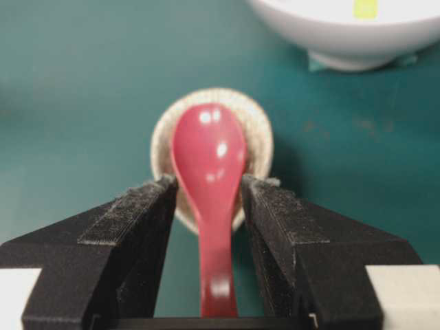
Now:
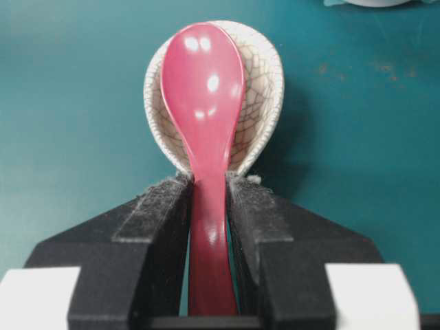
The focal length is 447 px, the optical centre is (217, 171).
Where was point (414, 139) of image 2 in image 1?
[391, 188]
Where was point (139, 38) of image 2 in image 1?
[147, 104]
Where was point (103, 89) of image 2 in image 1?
[115, 151]
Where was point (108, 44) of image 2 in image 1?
[119, 110]
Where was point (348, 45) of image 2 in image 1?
[331, 105]
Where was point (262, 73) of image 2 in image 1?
[253, 134]
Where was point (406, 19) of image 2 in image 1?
[382, 81]
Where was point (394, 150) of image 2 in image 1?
[374, 199]
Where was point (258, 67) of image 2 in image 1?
[250, 130]
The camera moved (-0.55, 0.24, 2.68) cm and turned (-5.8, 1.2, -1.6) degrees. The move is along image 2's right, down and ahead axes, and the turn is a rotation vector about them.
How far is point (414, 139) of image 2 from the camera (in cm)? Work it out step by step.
Same point in image 1: (391, 188)
Lens distortion: small
Without the rotation = (391, 188) rotated by (5.8, -1.2, 1.6) degrees = (381, 147)
Shift in x = 381 - 414 = -33 px
Pixels from centre = 381 - 217 = 164 px
Depth = (focal length * move right - pixels from centre * move ahead) / shift = (447 * (-0.55) - 164 * 2.68) / (-33) = (-245.85 - 439.52) / (-33) = -685.37 / (-33) = 20.8 cm
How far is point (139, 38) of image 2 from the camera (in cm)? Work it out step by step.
Same point in image 1: (147, 104)
Lens distortion: small
Without the rotation = (147, 104) rotated by (5.8, -1.2, 1.6) degrees = (138, 54)
Shift in y = 54 - 38 = 16 px
Pixels from centre = 54 - 171 = -117 px
Depth = (focal length * move down - pixels from centre * move ahead) / shift = (447 * 0.24 - (-117) * 2.68) / 16 = (107.28 - (-313.56)) / 16 = 420.84 / 16 = 26.3 cm
